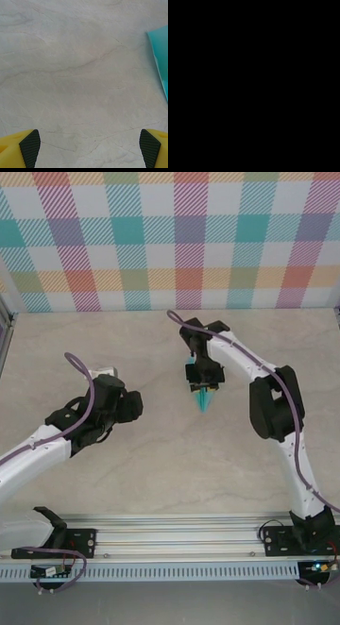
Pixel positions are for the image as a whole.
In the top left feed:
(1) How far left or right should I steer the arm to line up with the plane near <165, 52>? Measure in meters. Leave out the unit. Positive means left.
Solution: -0.178
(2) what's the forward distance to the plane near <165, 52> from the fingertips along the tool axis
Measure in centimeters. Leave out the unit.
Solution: 24.6
